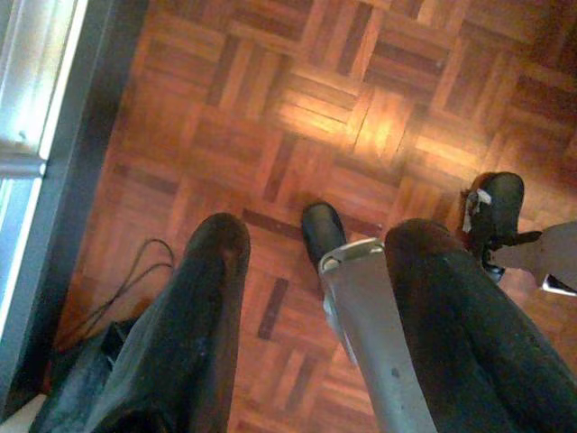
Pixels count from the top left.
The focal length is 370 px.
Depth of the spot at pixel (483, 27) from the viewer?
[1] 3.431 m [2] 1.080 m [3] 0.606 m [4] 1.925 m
3

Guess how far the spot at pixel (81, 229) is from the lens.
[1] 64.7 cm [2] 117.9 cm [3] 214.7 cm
1

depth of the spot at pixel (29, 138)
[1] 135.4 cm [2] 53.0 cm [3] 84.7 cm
2

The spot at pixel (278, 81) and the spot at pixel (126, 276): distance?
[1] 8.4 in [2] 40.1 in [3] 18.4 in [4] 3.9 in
3

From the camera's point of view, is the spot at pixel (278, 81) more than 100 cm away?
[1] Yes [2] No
2

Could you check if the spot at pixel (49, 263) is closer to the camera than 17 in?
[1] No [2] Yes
1

